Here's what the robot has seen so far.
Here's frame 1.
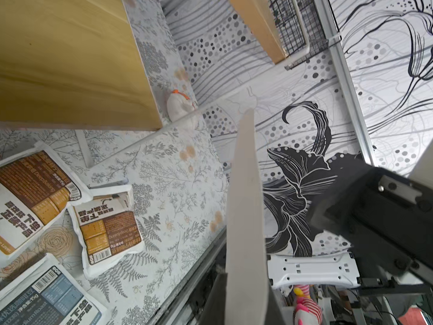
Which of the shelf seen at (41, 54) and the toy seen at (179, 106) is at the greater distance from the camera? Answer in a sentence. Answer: Between the shelf seen at (41, 54) and the toy seen at (179, 106), the object deeper in the scene is the toy.
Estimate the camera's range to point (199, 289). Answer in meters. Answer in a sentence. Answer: The estimated depth of point (199, 289) from the camera is 0.462 m.
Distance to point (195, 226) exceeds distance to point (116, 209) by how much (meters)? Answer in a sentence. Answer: From the camera, point (195, 226) is more distant than point (116, 209) by 0.183 m.
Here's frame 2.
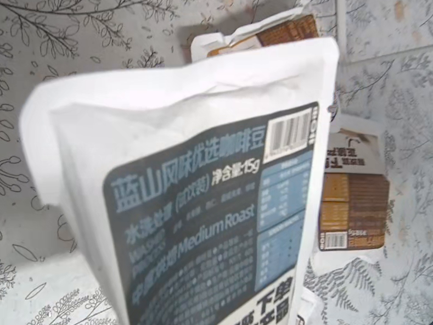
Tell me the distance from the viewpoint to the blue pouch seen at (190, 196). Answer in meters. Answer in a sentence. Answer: The range from the camera to the blue pouch seen at (190, 196) is 0.089 m.
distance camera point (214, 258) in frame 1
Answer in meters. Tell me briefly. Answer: Point (214, 258) in frame 1 is at a depth of 0.534 m.
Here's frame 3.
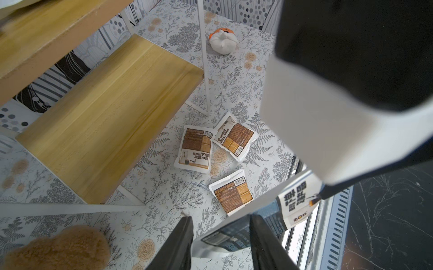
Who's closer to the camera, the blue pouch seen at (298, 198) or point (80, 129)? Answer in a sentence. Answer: Of the blue pouch seen at (298, 198) and point (80, 129), the one in front from the camera's view is the blue pouch seen at (298, 198).
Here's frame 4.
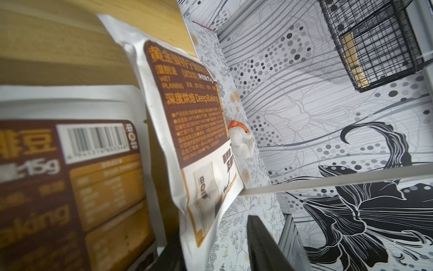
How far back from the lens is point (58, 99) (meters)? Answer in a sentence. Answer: The estimated depth of point (58, 99) from the camera is 0.063 m.
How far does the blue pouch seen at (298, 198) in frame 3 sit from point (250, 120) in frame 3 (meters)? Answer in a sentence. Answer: Measured point to point, point (250, 120) in frame 3 and the blue pouch seen at (298, 198) in frame 3 are 0.368 m apart.
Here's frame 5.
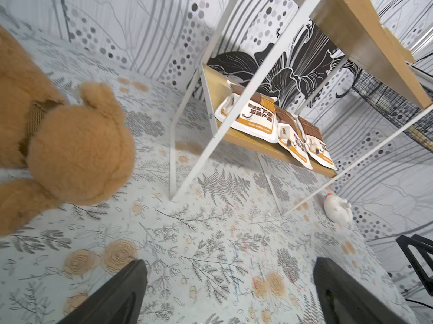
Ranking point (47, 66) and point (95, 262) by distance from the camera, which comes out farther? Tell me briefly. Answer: For point (47, 66) versus point (95, 262), the deeper object is point (47, 66).
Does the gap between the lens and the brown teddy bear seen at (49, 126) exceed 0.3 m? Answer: No
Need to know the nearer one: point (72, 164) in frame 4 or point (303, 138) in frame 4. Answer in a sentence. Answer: Of point (72, 164) in frame 4 and point (303, 138) in frame 4, the shallower in depth is point (72, 164) in frame 4.
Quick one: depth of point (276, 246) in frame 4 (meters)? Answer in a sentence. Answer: The camera sees point (276, 246) in frame 4 at a depth of 0.068 m.
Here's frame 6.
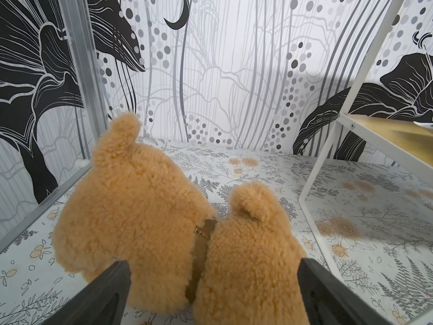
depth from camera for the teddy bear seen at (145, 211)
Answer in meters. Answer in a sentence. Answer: The depth of the teddy bear seen at (145, 211) is 0.144 m.
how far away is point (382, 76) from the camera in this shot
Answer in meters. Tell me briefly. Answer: Point (382, 76) has a depth from the camera of 0.437 m.
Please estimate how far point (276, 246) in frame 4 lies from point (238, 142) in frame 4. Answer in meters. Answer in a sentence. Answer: The Euclidean distance from point (276, 246) in frame 4 to point (238, 142) in frame 4 measures 0.327 m.
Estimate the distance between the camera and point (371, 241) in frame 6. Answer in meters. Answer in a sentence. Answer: The picture puts point (371, 241) in frame 6 at a depth of 0.306 m.
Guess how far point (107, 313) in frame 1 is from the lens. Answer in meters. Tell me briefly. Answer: Point (107, 313) in frame 1 is at a depth of 0.306 m.
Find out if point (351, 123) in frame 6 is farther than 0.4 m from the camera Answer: No
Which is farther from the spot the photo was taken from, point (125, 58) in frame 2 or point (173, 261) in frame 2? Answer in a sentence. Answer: Seen from the camera, of point (125, 58) in frame 2 and point (173, 261) in frame 2 the further one is point (125, 58) in frame 2.
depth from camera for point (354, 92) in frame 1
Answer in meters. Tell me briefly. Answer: The scene depth at point (354, 92) in frame 1 is 0.542 m.
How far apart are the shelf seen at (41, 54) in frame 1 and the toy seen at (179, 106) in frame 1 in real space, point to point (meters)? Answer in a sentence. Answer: distance from the shelf seen at (41, 54) in frame 1 to the toy seen at (179, 106) in frame 1 is roughly 0.345 m
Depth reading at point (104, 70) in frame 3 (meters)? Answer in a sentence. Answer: Point (104, 70) in frame 3 appears at a camera distance of 0.314 m.
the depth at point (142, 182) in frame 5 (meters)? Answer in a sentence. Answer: The camera sees point (142, 182) in frame 5 at a depth of 0.327 m.
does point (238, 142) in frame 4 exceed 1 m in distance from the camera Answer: No
